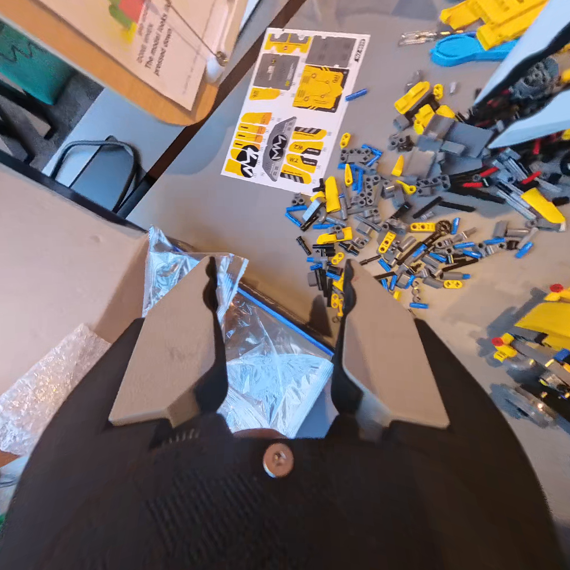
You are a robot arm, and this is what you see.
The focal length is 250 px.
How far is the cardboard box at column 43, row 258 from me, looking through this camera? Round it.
Around 27 cm
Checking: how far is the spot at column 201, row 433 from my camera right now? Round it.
Around 6 cm
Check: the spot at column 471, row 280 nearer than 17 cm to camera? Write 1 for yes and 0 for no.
0
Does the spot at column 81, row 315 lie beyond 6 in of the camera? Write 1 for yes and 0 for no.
1
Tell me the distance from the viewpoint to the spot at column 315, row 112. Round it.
Around 30 cm
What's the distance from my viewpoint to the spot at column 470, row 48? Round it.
Around 25 cm
